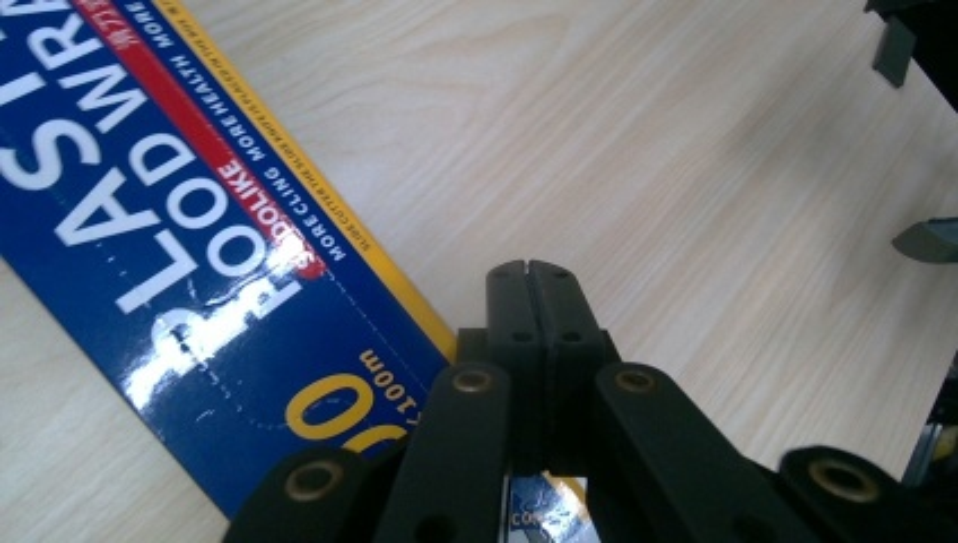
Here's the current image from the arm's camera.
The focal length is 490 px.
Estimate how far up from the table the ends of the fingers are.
4.6 cm.
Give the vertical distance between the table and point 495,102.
0.0 cm.
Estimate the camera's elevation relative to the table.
14.8 cm.
